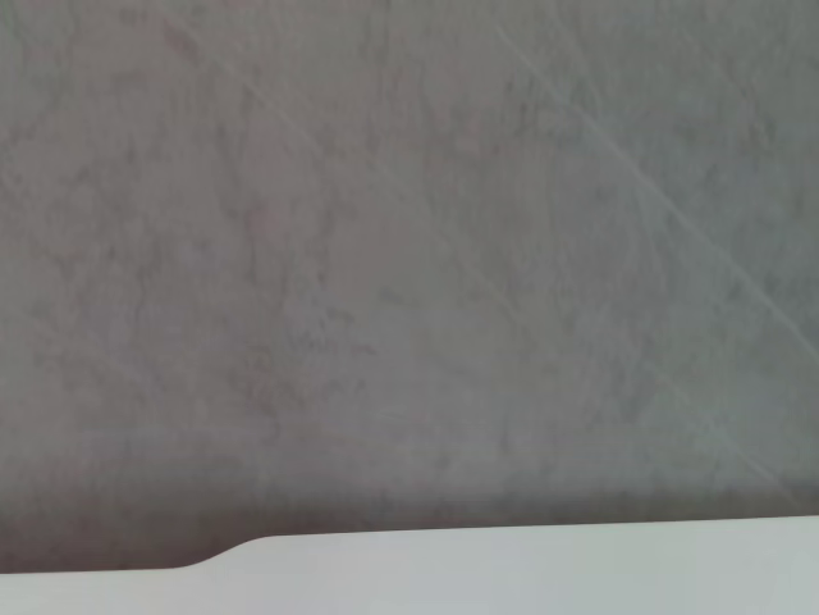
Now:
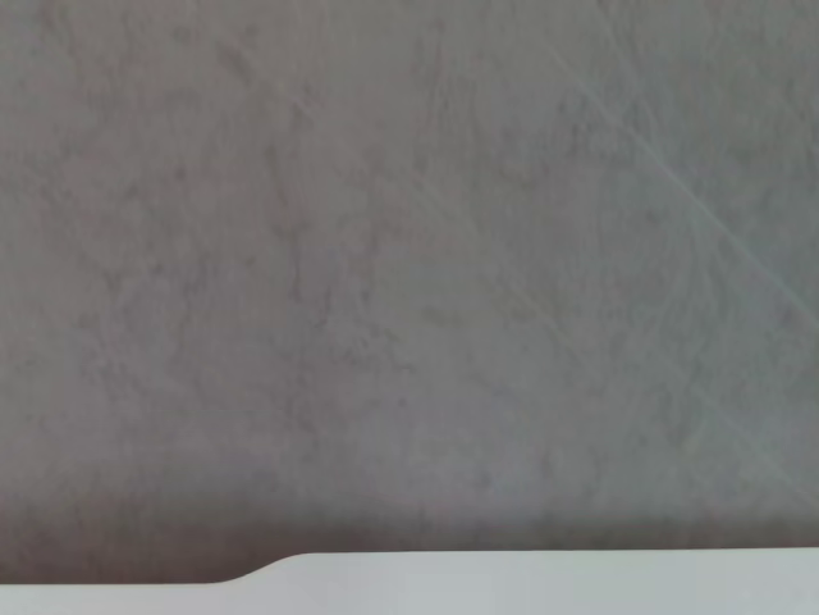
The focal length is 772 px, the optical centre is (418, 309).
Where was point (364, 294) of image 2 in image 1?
[320, 276]
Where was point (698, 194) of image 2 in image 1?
[644, 171]
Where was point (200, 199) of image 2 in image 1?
[152, 182]
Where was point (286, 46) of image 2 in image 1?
[233, 27]
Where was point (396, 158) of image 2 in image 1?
[347, 139]
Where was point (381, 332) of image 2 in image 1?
[339, 314]
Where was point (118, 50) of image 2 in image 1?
[65, 33]
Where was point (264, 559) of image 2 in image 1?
[227, 543]
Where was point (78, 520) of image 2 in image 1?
[39, 509]
